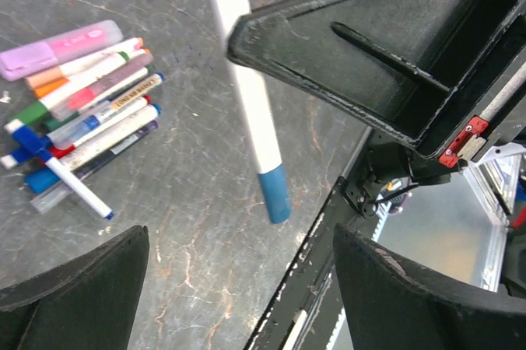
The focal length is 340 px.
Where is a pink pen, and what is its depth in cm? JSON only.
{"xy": [37, 56], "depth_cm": 28.8}
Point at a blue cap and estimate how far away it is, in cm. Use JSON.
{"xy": [42, 179], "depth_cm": 28.1}
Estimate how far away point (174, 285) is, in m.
0.35
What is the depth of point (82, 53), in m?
0.32
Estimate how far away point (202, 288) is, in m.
0.37
